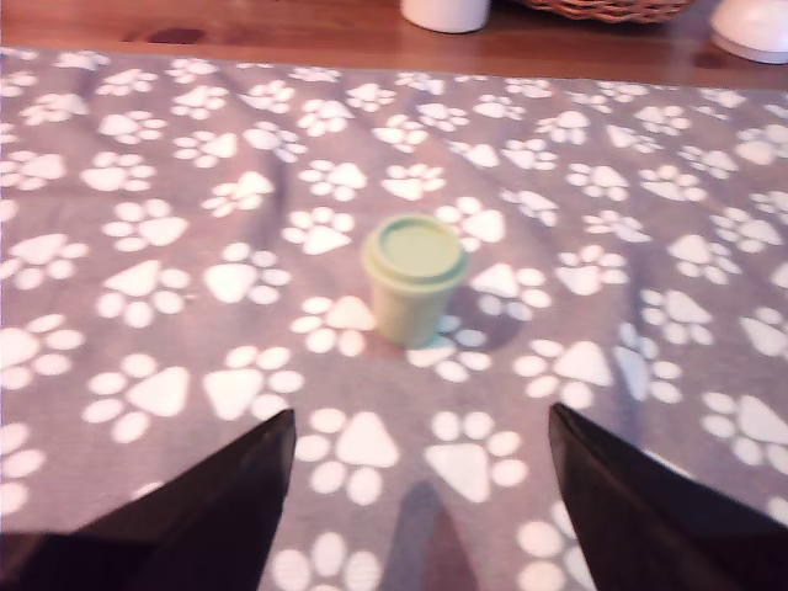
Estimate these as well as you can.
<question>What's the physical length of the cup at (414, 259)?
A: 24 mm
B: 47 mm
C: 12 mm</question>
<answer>B</answer>
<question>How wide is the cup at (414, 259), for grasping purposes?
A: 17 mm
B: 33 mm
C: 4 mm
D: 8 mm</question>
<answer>B</answer>
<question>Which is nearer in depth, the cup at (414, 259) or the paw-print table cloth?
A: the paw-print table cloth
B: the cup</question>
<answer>B</answer>
